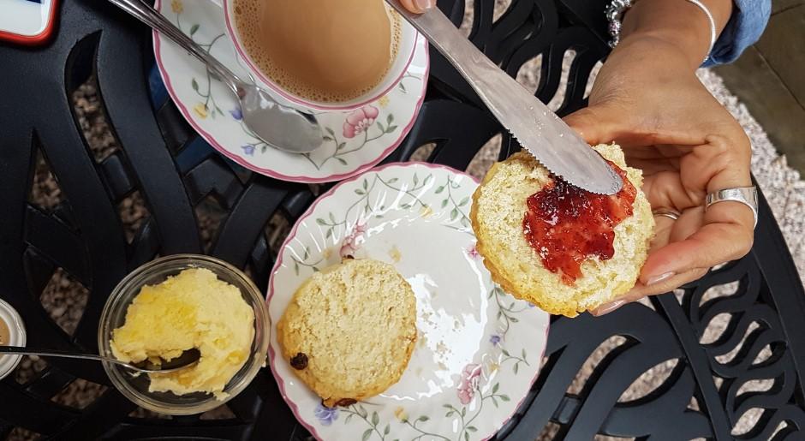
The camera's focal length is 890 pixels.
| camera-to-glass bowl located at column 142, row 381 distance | 16.1 inches |
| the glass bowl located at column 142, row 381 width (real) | 3.1 inches |
